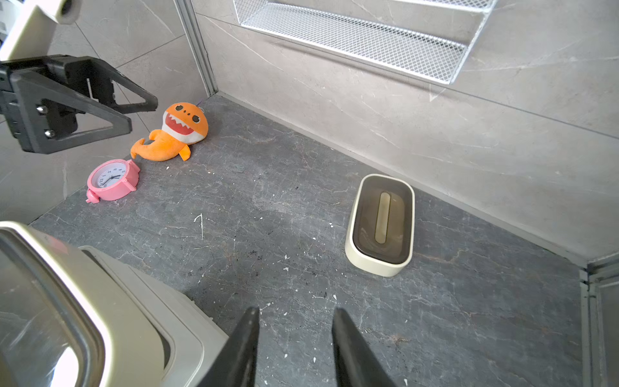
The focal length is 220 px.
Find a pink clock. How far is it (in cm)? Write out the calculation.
Pixel: (112, 179)
Edge pixels: (109, 161), (115, 199)
Apparent span = √((115 - 109)² + (199 - 161)²) = 38 px
Actual span ≈ 10.6 cm
Depth = focal length × actual span / apparent span = 220 × 10.6 / 38 = 61.4 cm
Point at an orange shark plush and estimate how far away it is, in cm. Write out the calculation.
Pixel: (183, 129)
Edge pixels: (152, 160), (200, 109)
Apparent span = √((200 - 152)² + (160 - 109)²) = 70 px
Actual span ≈ 19.3 cm
Depth = focal length × actual span / apparent span = 220 × 19.3 / 70 = 60.7 cm
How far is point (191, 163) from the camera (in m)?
0.637
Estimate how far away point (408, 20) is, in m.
0.389
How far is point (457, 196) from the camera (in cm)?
55.1
